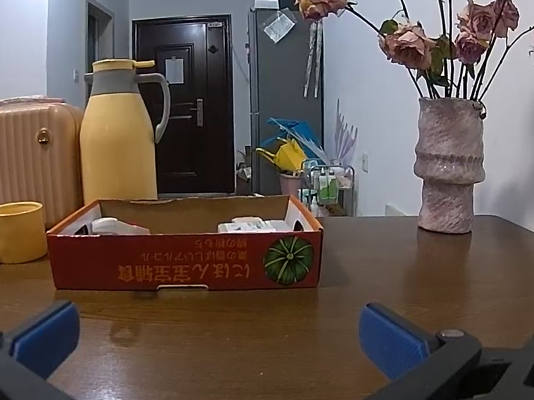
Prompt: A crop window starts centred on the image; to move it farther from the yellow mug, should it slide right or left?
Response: right

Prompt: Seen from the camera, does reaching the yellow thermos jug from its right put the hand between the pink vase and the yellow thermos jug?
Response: yes

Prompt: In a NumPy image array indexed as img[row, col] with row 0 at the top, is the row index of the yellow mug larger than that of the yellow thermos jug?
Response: yes

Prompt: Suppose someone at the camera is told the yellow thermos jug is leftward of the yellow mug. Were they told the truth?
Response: no

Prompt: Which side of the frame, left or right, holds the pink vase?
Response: right

